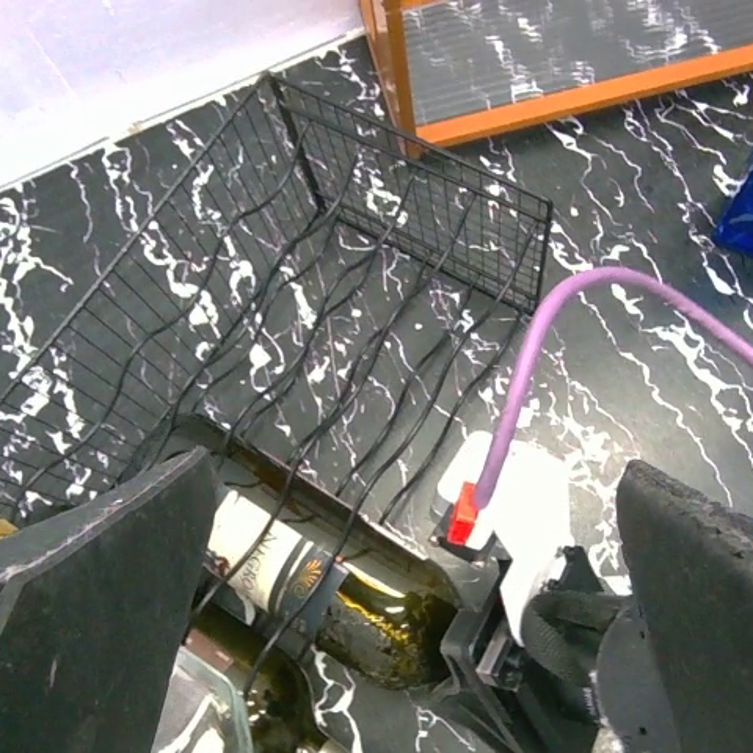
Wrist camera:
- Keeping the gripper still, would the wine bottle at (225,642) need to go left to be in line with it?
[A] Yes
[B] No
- B
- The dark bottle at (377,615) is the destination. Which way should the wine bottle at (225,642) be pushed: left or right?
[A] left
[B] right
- B
